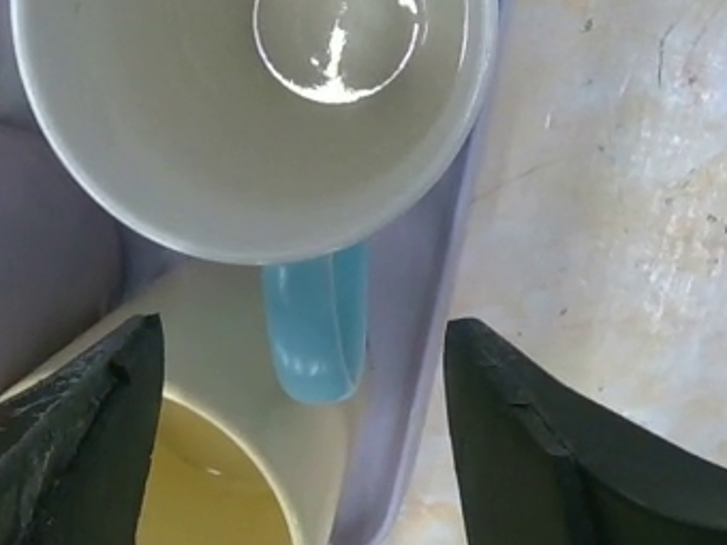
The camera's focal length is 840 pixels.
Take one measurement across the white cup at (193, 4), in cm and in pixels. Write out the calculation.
Actual span ≈ 7.9 cm
Edge pixels: (13, 4), (497, 4)
Span in the image = 497 - 13 = 484 px
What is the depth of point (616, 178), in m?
0.23
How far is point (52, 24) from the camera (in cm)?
14.5
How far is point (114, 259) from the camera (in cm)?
25.1
